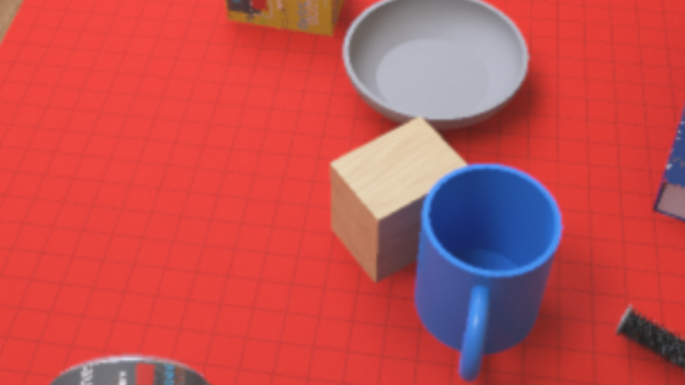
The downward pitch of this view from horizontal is 53 degrees.
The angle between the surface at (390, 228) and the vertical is 1 degree.
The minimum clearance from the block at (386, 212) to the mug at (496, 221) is 0.5 cm.
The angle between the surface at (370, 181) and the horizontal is 0 degrees.
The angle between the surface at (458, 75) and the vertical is 90 degrees.
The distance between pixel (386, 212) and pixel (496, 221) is 7.4 cm.
